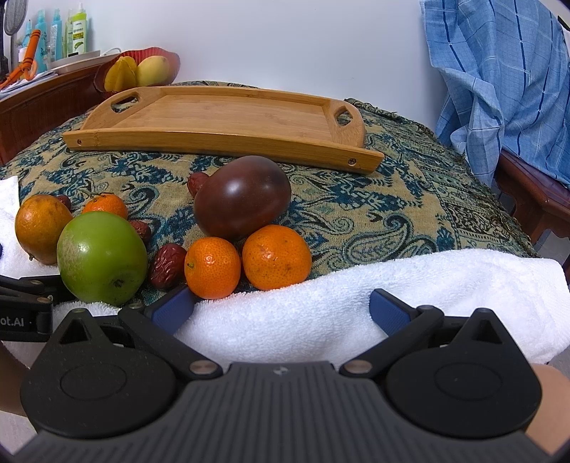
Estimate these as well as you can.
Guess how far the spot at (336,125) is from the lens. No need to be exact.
335 millimeters
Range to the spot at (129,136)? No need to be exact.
242 millimeters
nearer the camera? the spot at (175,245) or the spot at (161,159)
the spot at (175,245)
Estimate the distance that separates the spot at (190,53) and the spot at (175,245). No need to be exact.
742 millimeters
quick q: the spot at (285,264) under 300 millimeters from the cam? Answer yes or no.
yes
